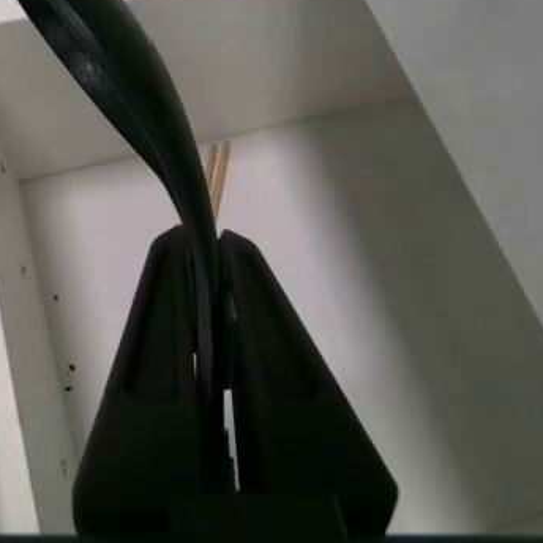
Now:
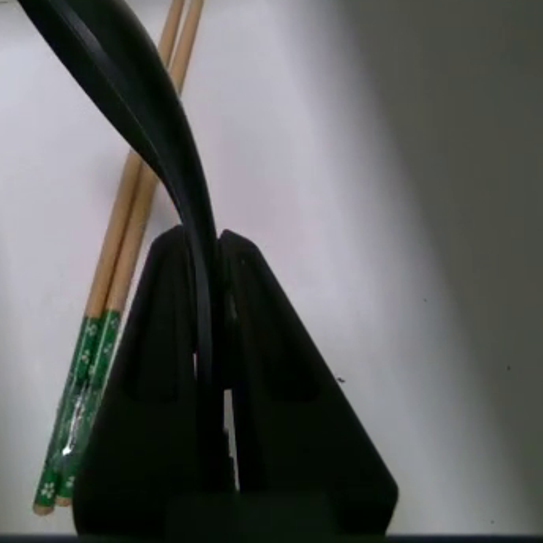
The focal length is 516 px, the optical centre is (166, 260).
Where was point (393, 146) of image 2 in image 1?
[361, 249]
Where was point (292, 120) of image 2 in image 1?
[292, 234]
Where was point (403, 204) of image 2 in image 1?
[369, 288]
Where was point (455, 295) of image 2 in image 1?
[409, 349]
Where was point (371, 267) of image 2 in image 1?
[351, 331]
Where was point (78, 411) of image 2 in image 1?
hidden
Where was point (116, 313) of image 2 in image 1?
hidden
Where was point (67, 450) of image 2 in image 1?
hidden
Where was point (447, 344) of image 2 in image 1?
[406, 383]
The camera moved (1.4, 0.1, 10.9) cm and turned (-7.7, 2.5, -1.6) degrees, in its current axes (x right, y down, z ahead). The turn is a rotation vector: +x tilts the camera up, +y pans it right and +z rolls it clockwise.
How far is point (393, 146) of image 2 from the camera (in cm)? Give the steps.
In image 1: (361, 249)
Lens distortion: small
Without the rotation = (361, 249) rotated by (7.7, -2.5, 1.6) degrees = (339, 185)
Shift in x = 339 - 393 = -54 px
Pixels from centre = 339 - 166 = 173 px
Depth = (focal length * move right - pixels from centre * move ahead) / shift = (516 * 1.4 - 173 * 10.9) / (-54) = (722.4 - 1885.7) / (-54) = -1163.3 / (-54) = 21.5 cm
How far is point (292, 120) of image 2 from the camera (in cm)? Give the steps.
In image 1: (292, 234)
Lens distortion: small
Without the rotation = (292, 234) rotated by (7.7, -2.5, 1.6) degrees = (272, 167)
Shift in y = 167 - 120 = 47 px
Pixels from centre = 167 - 260 = -93 px
Depth = (focal length * move down - pixels from centre * move ahead) / shift = (516 * 0.1 - (-93) * 10.9) / 47 = (51.6 - (-1013.7)) / 47 = 1065.3 / 47 = 22.7 cm
